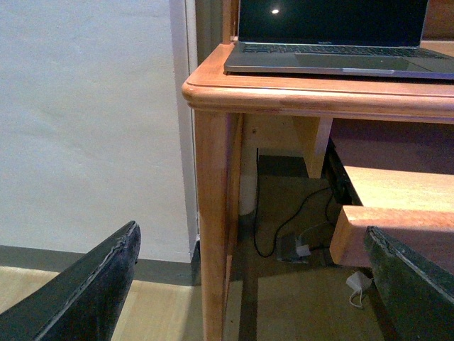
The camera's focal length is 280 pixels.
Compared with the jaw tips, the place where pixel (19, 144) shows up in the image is higher.
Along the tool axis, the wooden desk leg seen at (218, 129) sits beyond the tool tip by 219 millimeters.
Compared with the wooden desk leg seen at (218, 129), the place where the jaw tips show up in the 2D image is lower.
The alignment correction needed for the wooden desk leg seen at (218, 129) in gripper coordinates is 18 millimeters left and 45 millimeters down.
